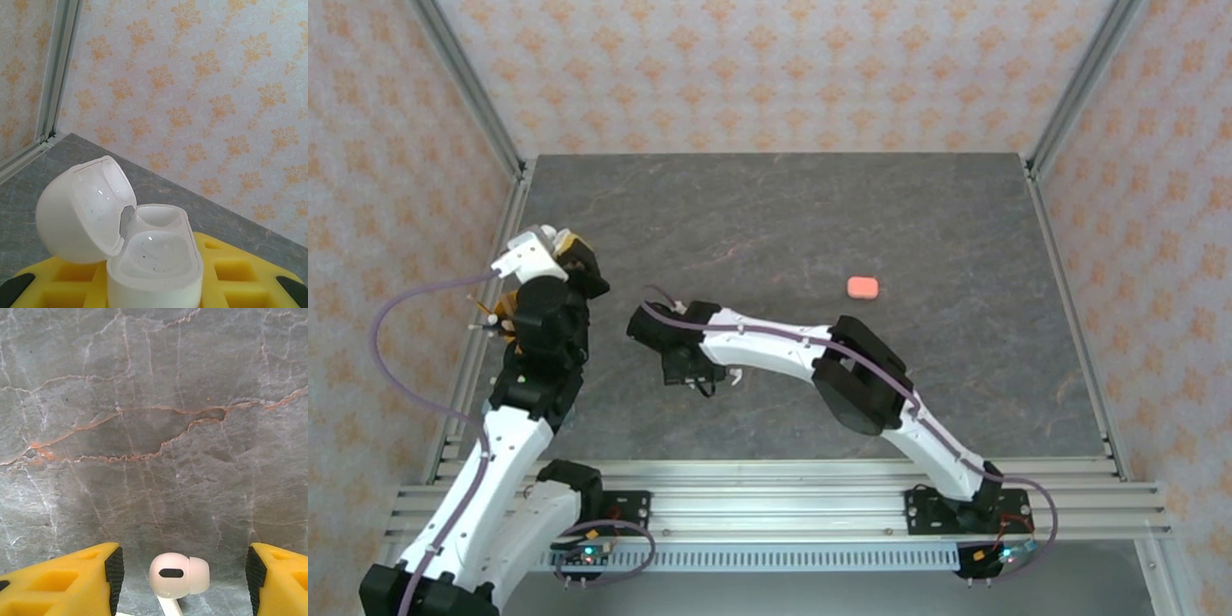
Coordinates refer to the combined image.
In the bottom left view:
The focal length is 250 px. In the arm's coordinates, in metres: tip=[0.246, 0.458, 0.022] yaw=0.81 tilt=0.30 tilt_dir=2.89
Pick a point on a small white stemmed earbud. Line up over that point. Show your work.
Small white stemmed earbud: pixel (176, 575)
Going straight down, the gripper lands at: (185, 554)
Error right in the picture ≈ -0.001 m
Error up in the picture ≈ -0.003 m
Picture right, in the arm's axes = (cos(yaw), sin(yaw)) = (cos(0.81), sin(0.81)) = (0.689, 0.724)
Picture up, in the arm's axes = (-sin(yaw), cos(yaw)) = (-0.724, 0.689)
Move = error right · picture right + error up · picture up = -0.001 · (0.689, 0.724) + (-0.003) · (-0.724, 0.689) = (0.001, -0.003) m
Target = tip + move = (0.246, 0.458) + (0.001, -0.003) = (0.247, 0.455) m
Distance to move = √(0.001² + (-0.003)²) = 0.003 m
Lined up to begin with (within 0.02 m)? 0.003 < 0.02, so yes
